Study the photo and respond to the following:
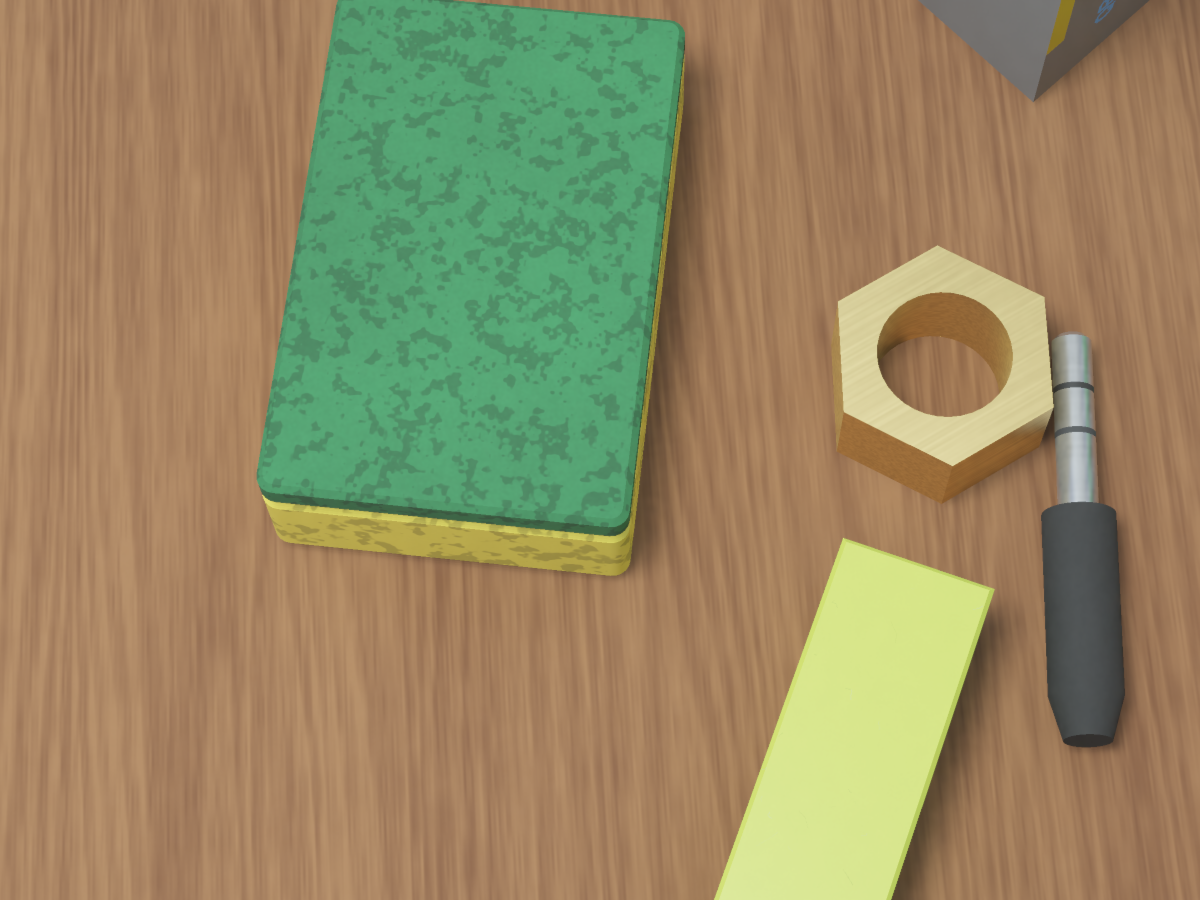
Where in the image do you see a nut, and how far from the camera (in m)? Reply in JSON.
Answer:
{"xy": [964, 317], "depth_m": 0.433}

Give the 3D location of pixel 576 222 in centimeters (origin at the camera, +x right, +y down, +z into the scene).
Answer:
(-0.4, -3.5, 42.2)

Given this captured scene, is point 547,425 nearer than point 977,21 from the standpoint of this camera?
Yes

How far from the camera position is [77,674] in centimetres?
42.3

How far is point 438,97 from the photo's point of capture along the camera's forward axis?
43.1 centimetres

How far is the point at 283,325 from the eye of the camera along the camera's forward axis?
417 mm

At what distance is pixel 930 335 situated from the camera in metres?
0.442

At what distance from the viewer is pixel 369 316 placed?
1.368ft

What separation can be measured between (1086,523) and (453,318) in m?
0.101

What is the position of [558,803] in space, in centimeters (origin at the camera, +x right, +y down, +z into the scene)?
(-0.6, 5.4, 41.5)

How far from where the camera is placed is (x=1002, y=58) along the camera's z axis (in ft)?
1.490

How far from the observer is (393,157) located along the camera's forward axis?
42.7cm

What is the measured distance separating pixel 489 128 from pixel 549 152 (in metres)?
0.010

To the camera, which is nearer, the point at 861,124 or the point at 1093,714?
the point at 1093,714

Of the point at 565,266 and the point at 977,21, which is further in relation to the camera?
the point at 977,21

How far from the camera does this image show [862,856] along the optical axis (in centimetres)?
39.2

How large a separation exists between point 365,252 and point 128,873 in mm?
101

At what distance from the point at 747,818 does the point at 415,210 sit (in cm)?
10.7
